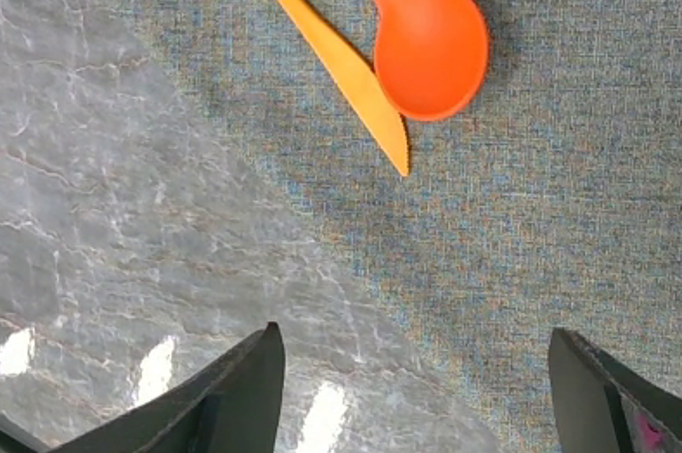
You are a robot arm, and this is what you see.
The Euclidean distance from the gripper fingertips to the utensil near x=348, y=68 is 12.3 cm.
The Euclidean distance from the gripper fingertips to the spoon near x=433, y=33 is 10.9 cm.
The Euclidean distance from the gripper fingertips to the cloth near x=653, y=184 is 10.7 cm.
